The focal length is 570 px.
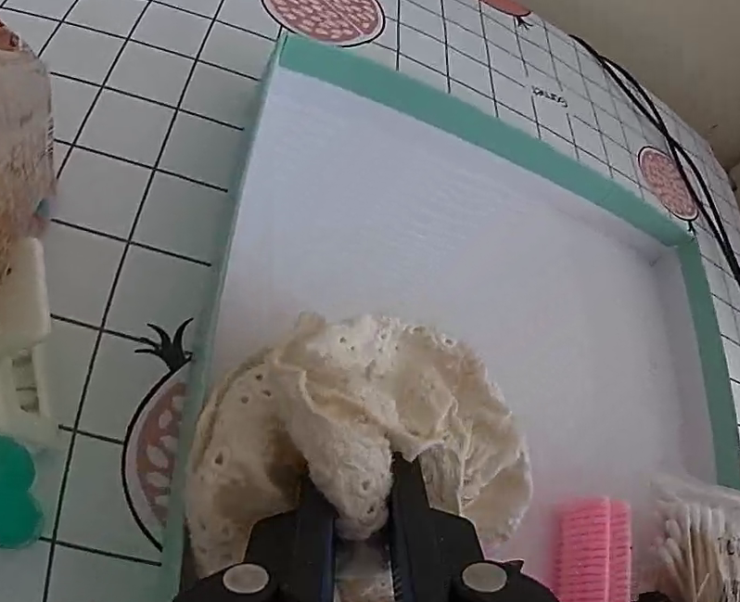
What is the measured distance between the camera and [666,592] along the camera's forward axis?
16.5 centimetres

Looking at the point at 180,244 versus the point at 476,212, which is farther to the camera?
the point at 476,212

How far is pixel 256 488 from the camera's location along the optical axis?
0.10 metres

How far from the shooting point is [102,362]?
5.39 inches

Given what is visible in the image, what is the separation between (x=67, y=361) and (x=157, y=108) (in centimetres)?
9.4

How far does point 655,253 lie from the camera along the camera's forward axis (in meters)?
0.27

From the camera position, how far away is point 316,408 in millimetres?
100

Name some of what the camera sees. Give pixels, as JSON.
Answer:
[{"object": "bunched cream lace cloth", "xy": [357, 411]}]

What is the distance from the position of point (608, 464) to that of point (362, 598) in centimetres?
13.7

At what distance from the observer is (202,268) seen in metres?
0.16

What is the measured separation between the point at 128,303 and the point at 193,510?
0.229 ft

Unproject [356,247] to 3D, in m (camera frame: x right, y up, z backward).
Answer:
(-0.004, 0.018, -0.188)

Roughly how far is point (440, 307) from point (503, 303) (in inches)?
1.18

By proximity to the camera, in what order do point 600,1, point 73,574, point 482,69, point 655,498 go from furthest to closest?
point 600,1 → point 482,69 → point 655,498 → point 73,574

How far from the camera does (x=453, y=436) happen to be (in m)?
0.12

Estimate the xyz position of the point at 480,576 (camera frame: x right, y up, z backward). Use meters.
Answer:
(0.017, -0.041, -0.077)

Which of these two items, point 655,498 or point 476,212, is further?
point 476,212

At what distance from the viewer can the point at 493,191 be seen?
0.23 m
